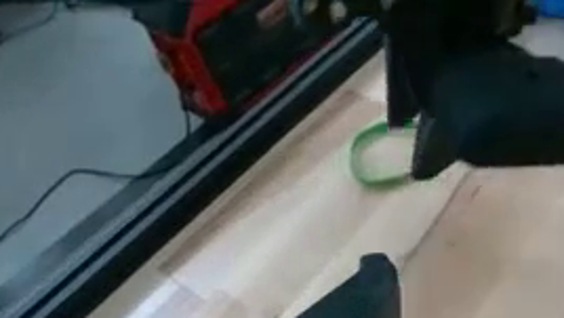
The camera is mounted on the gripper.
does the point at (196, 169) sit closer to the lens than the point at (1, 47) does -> yes
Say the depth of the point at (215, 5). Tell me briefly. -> The point at (215, 5) sits 1.65m from the camera.
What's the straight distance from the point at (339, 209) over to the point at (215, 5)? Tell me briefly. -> Going straight from the point at (339, 209) to the point at (215, 5) covers 1.32m.
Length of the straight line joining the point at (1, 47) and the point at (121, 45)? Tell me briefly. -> Straight-line distance, the point at (1, 47) to the point at (121, 45): 0.49m.
